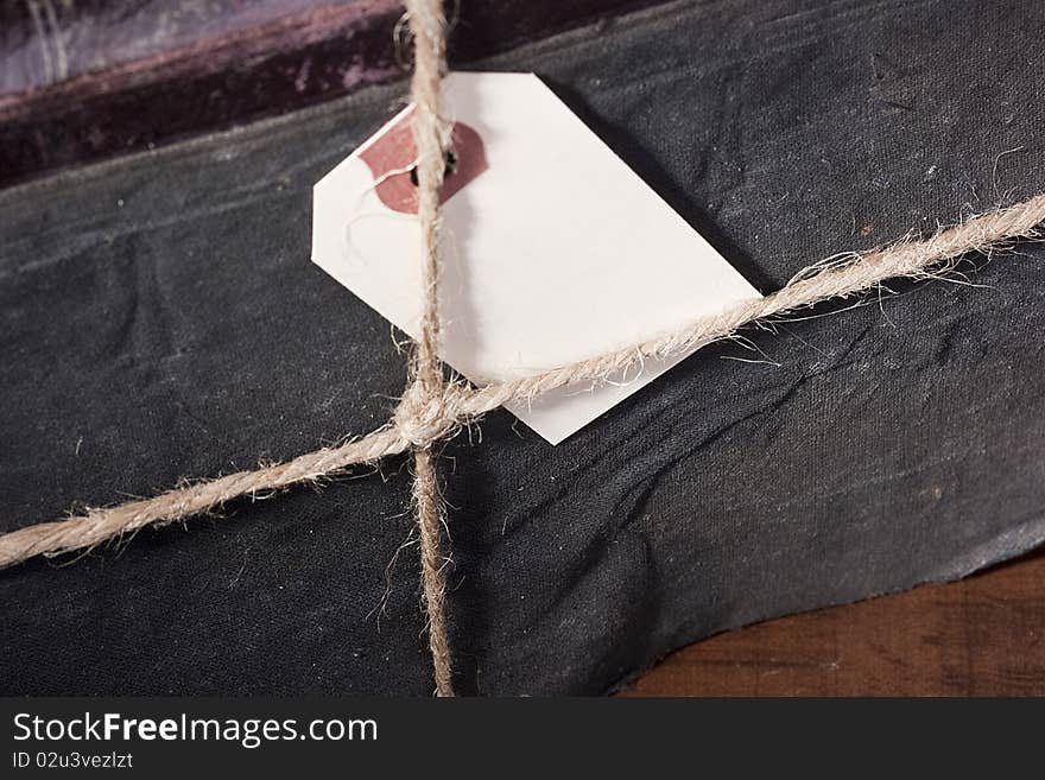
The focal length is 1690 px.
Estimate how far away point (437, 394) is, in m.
0.238
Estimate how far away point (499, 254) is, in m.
0.238
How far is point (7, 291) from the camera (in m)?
0.229
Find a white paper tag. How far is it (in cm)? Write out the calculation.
Position in the image: (523, 247)
Endpoints: (334, 169), (754, 297)
Apparent span = √((754 - 334)² + (297 - 169)²) = 439 px
Actual span ≈ 6.2 cm
Distance from the camera = focal length · actual span / apparent span = 1690 · 6.2 / 439 = 23.9 cm
